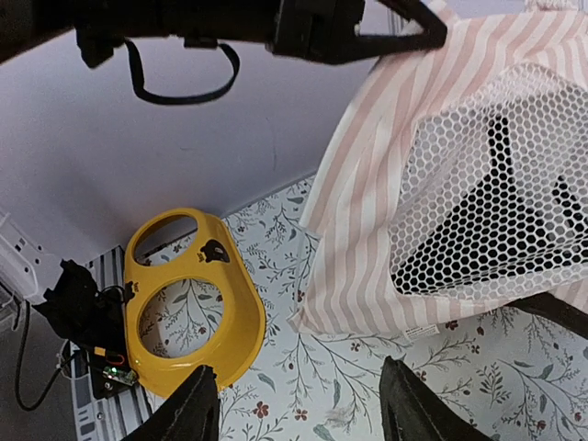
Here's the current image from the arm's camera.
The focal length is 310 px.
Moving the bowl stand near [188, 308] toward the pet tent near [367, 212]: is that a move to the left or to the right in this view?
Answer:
right
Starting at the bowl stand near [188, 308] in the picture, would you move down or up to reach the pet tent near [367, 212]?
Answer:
up
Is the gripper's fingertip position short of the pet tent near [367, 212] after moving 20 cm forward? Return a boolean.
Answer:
False
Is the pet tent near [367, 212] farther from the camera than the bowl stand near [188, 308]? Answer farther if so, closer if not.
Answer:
closer
